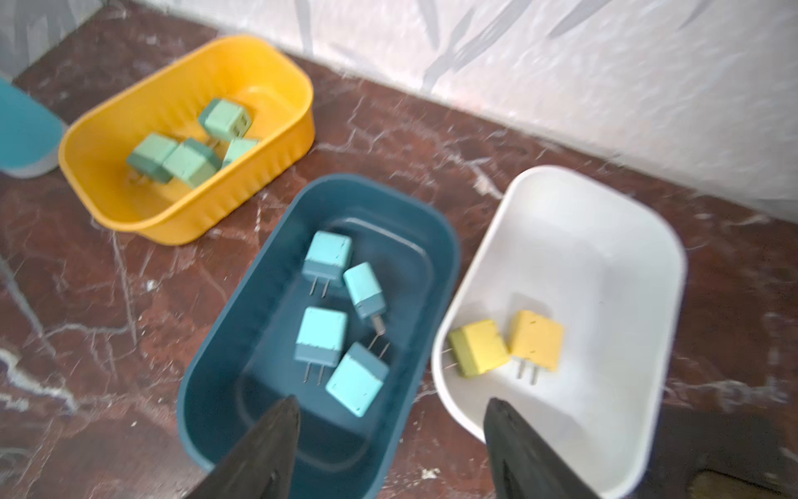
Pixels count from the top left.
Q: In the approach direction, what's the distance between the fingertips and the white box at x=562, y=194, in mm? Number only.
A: 230
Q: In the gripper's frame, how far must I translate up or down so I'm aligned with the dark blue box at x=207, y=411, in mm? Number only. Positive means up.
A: -119
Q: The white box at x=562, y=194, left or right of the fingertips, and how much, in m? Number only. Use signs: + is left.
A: -0.180
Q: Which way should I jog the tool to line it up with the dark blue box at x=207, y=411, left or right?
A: left
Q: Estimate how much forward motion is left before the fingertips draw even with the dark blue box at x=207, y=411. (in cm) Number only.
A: 8.4
